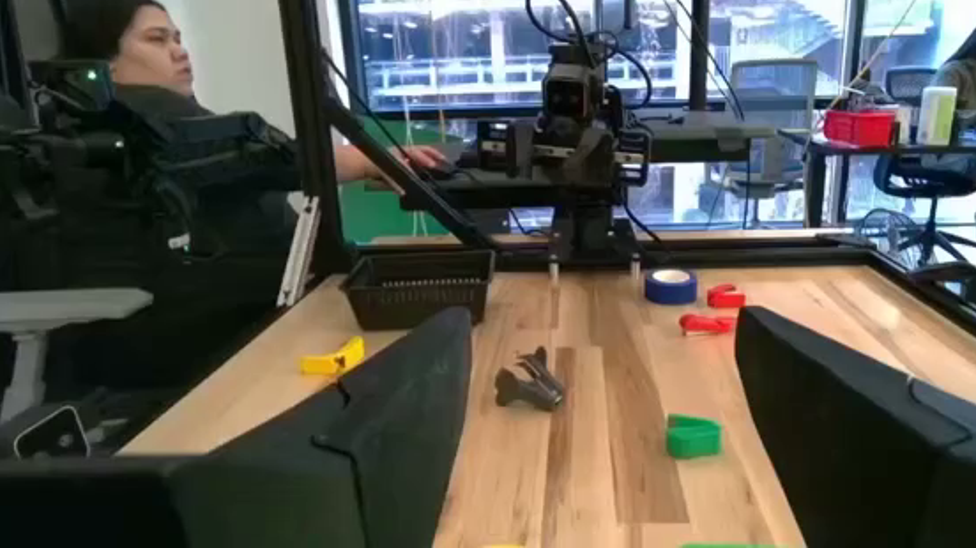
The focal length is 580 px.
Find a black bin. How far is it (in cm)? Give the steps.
Pixel: (400, 289)
Edge pixels: (347, 294), (487, 285)
Apparent size = sqrt((487 - 347)^2 + (294 - 285)^2) = 140 px
True size: about 14.2 cm
Distance = focal length * true size / apparent size = 580 * 14.2 / 140 = 58.8 cm
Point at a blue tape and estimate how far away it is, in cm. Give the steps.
Pixel: (672, 283)
Edge pixels: (644, 287), (697, 287)
Apparent size = 697 - 644 = 53 px
True size: about 6.0 cm
Distance = focal length * true size / apparent size = 580 * 6.0 / 53 = 65.7 cm
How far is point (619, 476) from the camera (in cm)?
38.1
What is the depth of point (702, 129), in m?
1.10
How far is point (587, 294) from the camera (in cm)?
69.3
